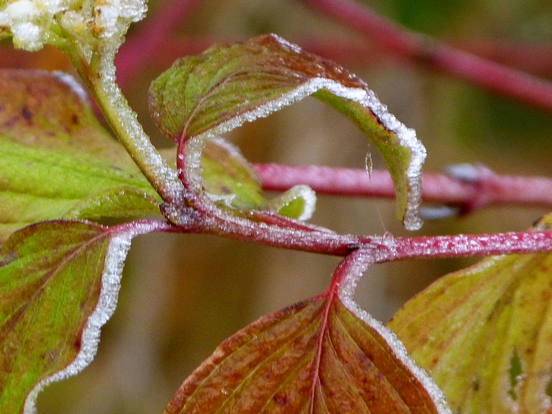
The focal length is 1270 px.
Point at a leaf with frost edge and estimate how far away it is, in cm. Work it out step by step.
Position in the image: (300, 93)
Edge pixels: (150, 96), (425, 151)
Size in pixels = √((425 − 150)² + (151 − 96)²) = 280 px
Actual size ≈ 3.0 cm
Depth = focal length × actual size / size in pixels = 1270 × 3.0 / 280 = 13.6 cm
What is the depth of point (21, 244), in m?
0.135
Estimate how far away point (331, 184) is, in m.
0.166
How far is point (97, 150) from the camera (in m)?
0.163
